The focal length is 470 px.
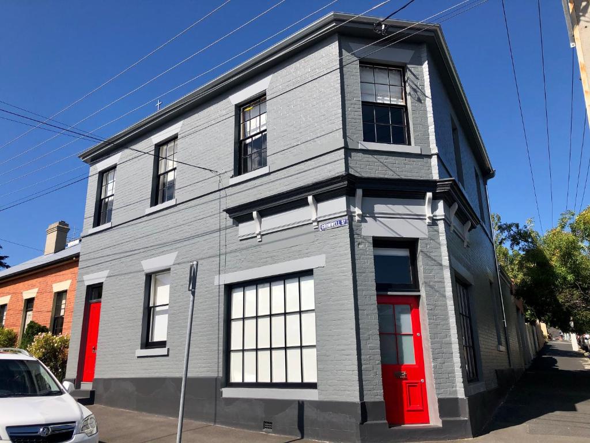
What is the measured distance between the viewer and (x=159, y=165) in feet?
43.6

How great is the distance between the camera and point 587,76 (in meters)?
6.73

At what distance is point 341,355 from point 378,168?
3718mm

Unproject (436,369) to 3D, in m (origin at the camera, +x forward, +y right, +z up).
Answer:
(8.41, 2.53, -2.64)

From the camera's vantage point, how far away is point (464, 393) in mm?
8312

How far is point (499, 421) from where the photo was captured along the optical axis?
9.94m

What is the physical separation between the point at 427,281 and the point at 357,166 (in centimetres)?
260

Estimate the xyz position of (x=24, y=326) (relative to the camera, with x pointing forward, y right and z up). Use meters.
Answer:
(18.11, -10.42, -4.05)

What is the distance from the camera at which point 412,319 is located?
8.89 metres

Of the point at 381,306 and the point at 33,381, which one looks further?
the point at 381,306

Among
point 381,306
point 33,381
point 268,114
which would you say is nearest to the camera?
point 33,381

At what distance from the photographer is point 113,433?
903 centimetres

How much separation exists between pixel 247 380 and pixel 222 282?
7.18 feet

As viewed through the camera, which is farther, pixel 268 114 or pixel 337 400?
pixel 268 114

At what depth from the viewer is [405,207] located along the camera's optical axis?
930cm

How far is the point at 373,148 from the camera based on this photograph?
9547mm

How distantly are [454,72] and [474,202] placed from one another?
14.7ft

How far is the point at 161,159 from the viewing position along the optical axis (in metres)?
13.4

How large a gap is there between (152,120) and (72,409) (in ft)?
29.5

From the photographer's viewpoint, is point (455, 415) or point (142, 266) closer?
point (455, 415)

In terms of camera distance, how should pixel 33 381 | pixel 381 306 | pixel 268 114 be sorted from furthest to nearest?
pixel 268 114, pixel 381 306, pixel 33 381

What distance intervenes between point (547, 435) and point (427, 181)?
17.0ft

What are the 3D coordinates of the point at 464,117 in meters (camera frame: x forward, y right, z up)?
(13.32, 4.81, 2.95)
